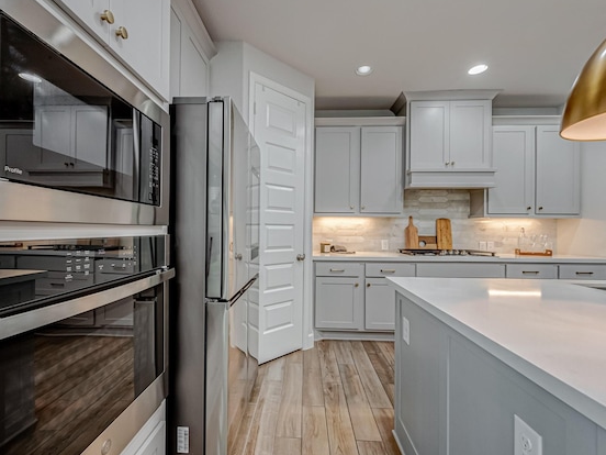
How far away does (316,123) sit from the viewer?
3.78m

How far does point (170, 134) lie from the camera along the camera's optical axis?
49.0 inches

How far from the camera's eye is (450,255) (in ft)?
12.0

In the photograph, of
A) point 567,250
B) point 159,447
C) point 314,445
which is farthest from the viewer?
point 567,250

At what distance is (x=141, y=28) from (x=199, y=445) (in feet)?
4.70

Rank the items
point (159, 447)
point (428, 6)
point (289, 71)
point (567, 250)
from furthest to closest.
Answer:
point (567, 250) > point (289, 71) > point (428, 6) > point (159, 447)

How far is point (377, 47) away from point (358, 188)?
1463mm

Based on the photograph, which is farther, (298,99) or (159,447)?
(298,99)

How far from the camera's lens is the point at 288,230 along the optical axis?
304cm

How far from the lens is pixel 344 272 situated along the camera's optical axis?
354 centimetres

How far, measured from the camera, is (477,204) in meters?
3.96

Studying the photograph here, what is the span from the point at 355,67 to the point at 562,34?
1581 millimetres

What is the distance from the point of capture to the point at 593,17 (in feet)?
8.08

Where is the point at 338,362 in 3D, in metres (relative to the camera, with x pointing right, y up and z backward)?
(0.31, -1.17, -2.97)

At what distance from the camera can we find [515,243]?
13.5 ft

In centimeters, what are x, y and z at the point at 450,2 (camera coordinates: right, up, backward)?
(97, 148, -226)

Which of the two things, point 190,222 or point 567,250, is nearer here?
point 190,222

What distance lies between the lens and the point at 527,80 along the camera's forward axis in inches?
137

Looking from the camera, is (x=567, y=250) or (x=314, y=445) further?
(x=567, y=250)

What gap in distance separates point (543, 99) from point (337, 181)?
2.49 m

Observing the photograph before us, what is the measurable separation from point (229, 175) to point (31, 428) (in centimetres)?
92

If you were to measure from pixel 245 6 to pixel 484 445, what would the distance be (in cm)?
262

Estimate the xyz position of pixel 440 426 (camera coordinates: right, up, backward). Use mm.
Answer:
(500, -726, -1264)
